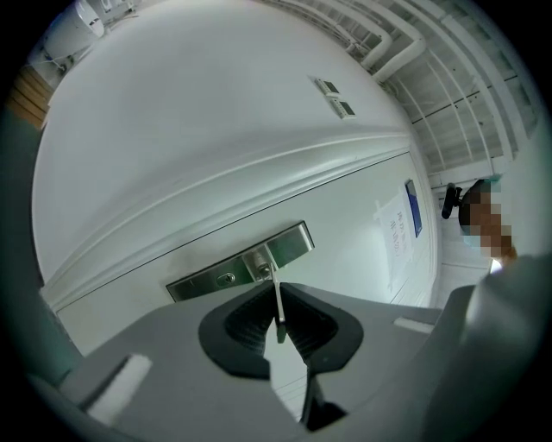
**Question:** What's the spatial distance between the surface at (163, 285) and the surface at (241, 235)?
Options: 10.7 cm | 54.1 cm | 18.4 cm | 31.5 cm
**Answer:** 18.4 cm

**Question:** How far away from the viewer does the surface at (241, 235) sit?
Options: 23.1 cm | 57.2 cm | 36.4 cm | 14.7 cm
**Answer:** 23.1 cm

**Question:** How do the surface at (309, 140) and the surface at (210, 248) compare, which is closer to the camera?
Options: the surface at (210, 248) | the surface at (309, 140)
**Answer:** the surface at (210, 248)

